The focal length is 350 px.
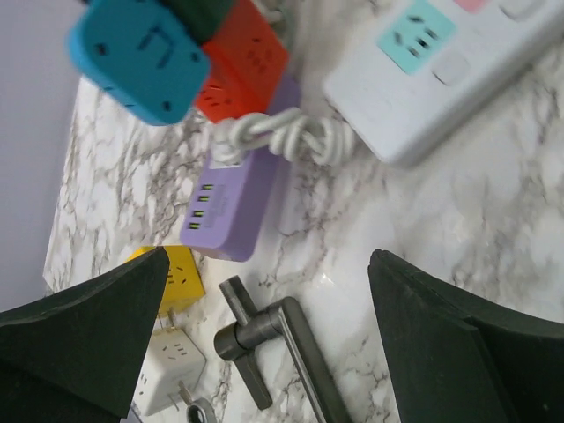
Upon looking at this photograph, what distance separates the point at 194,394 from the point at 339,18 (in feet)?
1.26

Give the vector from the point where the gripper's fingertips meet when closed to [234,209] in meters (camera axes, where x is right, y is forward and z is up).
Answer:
(-0.027, 0.086, 0.023)

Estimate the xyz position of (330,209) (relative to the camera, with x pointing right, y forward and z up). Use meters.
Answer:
(0.036, 0.273, 0.005)

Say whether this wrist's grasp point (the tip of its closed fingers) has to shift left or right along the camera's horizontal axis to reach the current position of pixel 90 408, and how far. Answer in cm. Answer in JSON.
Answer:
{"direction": "left", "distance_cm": 4.5}

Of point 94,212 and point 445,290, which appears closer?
point 445,290

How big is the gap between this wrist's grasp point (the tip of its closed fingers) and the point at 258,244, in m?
0.17

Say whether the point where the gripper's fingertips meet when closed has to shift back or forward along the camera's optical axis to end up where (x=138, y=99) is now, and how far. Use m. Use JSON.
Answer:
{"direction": "forward", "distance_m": 0.027}

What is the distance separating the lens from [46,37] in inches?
20.86

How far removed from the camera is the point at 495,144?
0.673 ft

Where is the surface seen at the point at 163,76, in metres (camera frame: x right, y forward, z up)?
(-0.065, 0.184, 0.075)

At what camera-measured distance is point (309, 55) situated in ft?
0.95

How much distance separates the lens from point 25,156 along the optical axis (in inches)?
22.32

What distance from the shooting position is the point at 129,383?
112 mm

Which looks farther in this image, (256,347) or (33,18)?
(33,18)

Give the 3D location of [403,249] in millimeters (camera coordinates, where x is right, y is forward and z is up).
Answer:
(82, 236, -23)

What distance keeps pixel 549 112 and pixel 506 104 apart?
0.072 feet

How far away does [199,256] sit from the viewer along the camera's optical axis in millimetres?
367

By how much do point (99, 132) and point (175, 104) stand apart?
1.331 ft

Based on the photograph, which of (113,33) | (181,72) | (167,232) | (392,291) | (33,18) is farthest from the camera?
(33,18)

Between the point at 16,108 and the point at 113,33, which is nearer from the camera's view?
the point at 113,33

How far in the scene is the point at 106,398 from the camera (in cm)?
9.7

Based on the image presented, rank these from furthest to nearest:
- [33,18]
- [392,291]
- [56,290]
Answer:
[56,290]
[33,18]
[392,291]

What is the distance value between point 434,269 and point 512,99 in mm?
112

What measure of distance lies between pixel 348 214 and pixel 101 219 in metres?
0.40

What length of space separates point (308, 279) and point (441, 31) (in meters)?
0.19

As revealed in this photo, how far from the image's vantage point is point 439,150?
0.738 feet

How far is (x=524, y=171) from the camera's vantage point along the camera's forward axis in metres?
0.20
